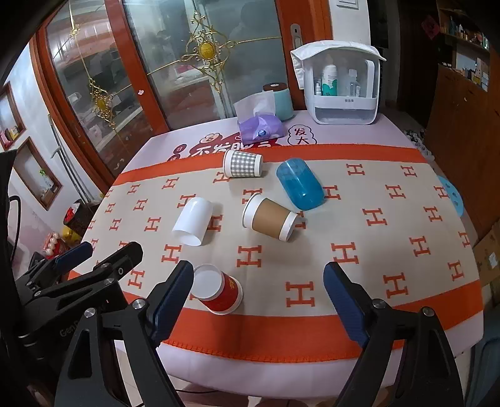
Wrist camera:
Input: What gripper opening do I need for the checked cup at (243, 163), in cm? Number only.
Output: 6.3
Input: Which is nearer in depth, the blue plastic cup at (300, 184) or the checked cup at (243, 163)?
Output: blue plastic cup
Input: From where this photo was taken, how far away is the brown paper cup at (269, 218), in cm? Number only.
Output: 33.0
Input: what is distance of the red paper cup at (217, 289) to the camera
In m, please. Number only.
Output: 0.248
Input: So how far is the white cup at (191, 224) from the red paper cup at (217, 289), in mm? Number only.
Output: 157
